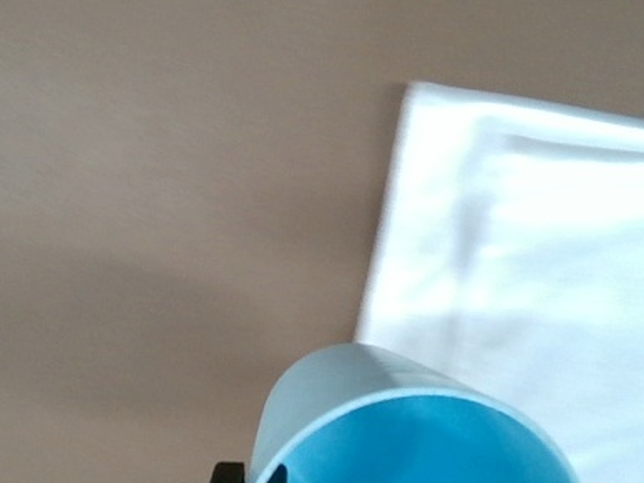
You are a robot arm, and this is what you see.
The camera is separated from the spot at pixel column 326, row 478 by 0.213 meters.
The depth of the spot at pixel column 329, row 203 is 0.296 meters.
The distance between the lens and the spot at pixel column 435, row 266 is 0.300 meters.
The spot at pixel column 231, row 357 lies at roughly 0.298 meters from the camera.
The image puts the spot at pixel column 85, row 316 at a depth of 0.292 meters.
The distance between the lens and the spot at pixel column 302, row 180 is 0.294 meters.
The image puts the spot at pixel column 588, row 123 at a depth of 0.298 meters.
